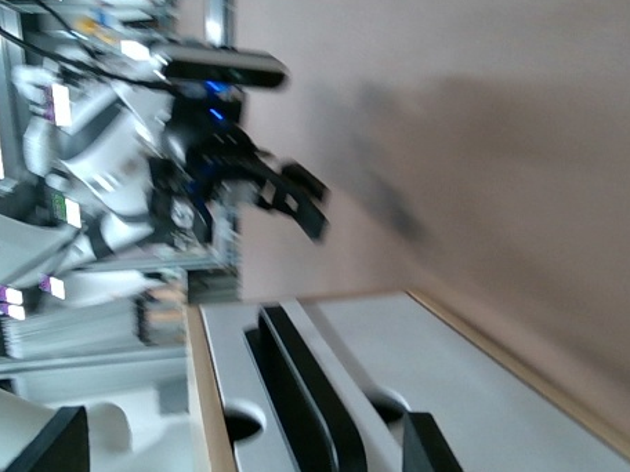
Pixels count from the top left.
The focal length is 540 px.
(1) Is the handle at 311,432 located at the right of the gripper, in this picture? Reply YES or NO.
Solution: YES
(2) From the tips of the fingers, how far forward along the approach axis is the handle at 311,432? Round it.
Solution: around 3 in
